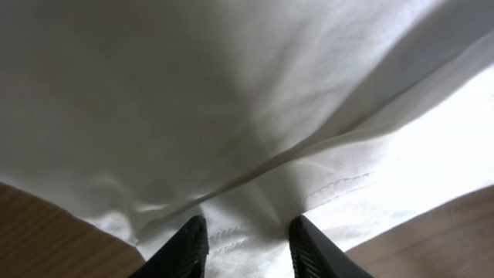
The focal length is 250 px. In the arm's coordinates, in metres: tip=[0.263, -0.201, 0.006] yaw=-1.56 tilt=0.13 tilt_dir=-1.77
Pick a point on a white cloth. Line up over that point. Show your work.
White cloth: pixel (248, 113)
Spot straight below the gripper: (242, 203)
Gap right in the picture ~ 0.001 m
Gap up in the picture ~ 0.040 m
Picture right, in the arm's axes = (cos(yaw), sin(yaw)) = (cos(-1.56), sin(-1.56)) = (0.011, -1.000)
Picture up, in the arm's axes = (-sin(yaw), cos(yaw)) = (1.000, 0.011)
Move = gap right * picture right + gap up * picture up = 0.001 * (0.011, -1.000) + 0.040 * (1.000, 0.011) = (0.040, -0.001) m
Goal = tip + move = (0.263, -0.201) + (0.040, -0.001) = (0.303, -0.202) m
Length of the move = sqrt(0.040**2 + (-0.001)**2) = 0.040 m
Lined up to begin with (within 0.02 m)? 0.040 >= 0.02, so no
